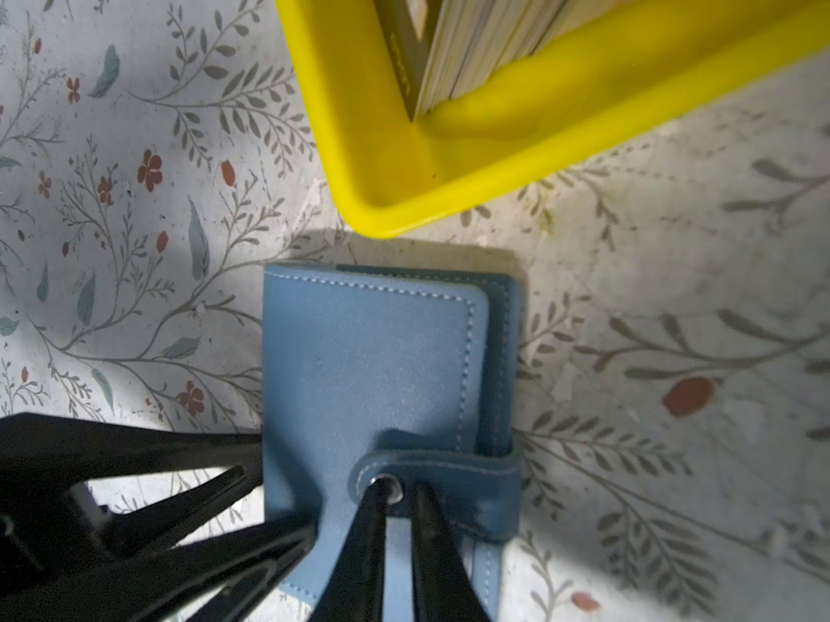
| the yellow tray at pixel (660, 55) forward separation from the gripper tips along the gripper's axis (meters) | 0.028 |
| gripper centering move for the yellow tray (meters; use signs: + is right and down) | [0.056, -0.099] |
